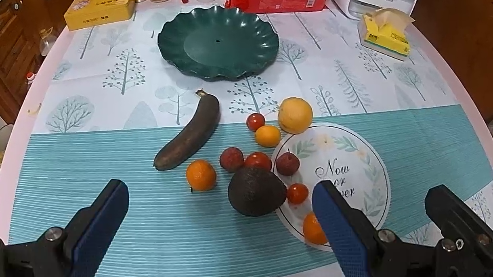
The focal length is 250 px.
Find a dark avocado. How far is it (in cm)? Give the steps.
Pixel: (256, 191)
Edges: (254, 217), (260, 167)
Apparent size = √((260 − 254)² + (217 − 167)²) = 50 px
Physical size ≈ 5.7 cm
Distance from the camera = focal length × physical size ÷ apparent size = 250 × 5.7 ÷ 50 = 28.5 cm
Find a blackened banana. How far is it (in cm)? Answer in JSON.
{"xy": [190, 135], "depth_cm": 32.2}
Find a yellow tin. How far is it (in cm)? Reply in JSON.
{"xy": [99, 9], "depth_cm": 51.8}
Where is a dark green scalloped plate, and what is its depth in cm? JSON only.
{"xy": [217, 42], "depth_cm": 48.5}
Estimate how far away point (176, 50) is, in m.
0.461
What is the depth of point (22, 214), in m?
0.264
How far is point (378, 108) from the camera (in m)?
0.400
